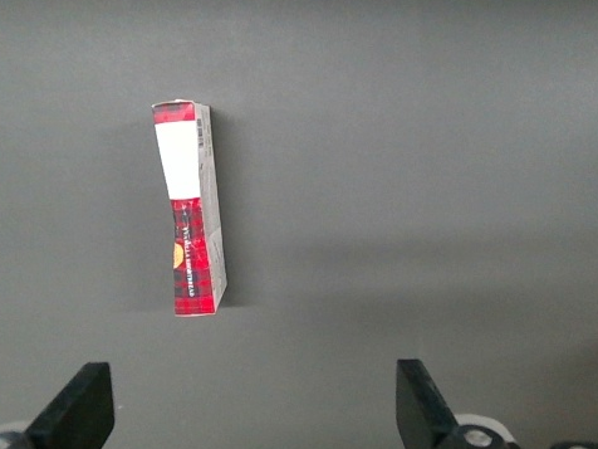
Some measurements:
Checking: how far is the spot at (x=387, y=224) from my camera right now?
54.2 cm
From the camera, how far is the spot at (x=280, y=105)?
50.9 cm
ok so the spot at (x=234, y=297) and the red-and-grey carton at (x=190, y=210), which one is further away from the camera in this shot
The spot at (x=234, y=297)
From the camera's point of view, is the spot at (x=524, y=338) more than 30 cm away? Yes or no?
Yes
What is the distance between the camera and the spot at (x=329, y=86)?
50.7 cm
